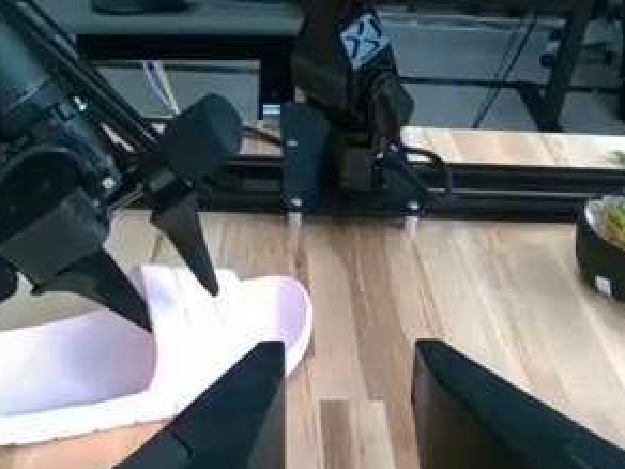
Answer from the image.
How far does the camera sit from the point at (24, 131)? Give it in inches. 13.3 in
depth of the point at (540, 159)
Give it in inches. 30.3 in
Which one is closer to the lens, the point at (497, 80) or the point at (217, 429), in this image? the point at (217, 429)
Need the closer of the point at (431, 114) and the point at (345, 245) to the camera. the point at (345, 245)
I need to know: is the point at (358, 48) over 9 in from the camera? yes
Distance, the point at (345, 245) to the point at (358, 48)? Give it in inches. 6.6 in
